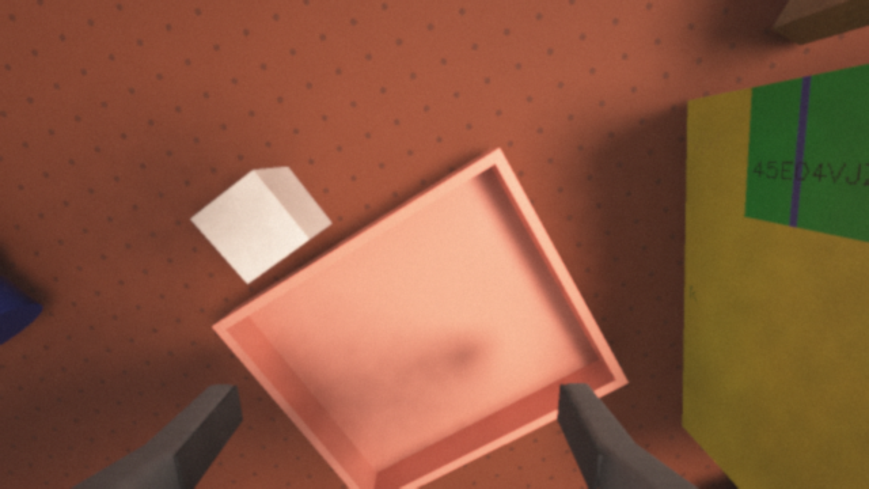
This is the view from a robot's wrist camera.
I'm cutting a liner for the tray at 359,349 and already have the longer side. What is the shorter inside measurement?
3.3 inches

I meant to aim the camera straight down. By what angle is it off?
15 degrees

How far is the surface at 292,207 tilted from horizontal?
89 degrees

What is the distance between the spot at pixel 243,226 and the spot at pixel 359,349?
2.4 inches

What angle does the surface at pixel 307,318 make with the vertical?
90 degrees

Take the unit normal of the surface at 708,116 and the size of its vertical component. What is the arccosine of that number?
90 degrees

